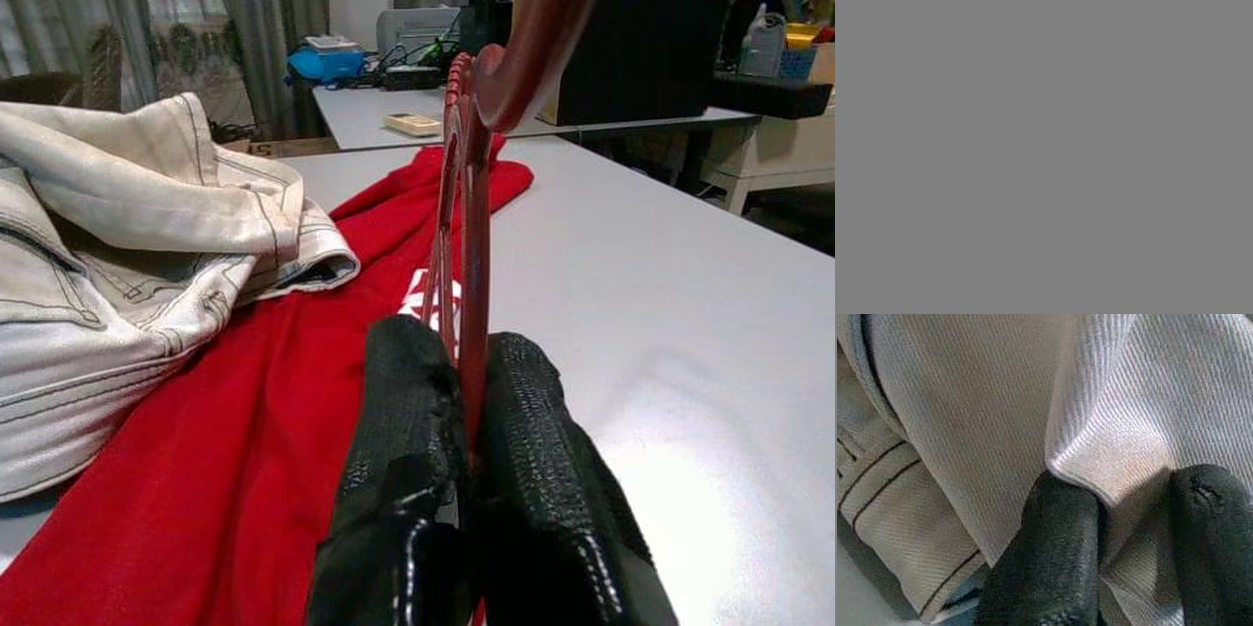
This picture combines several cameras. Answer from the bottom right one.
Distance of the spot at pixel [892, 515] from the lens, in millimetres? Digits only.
115
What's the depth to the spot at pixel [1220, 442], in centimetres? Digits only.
9.9
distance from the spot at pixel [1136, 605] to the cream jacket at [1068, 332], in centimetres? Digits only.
5.3
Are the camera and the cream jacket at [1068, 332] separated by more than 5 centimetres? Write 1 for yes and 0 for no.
1
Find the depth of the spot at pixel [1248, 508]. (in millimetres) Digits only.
74
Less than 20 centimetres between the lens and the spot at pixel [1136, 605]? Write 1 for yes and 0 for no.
1
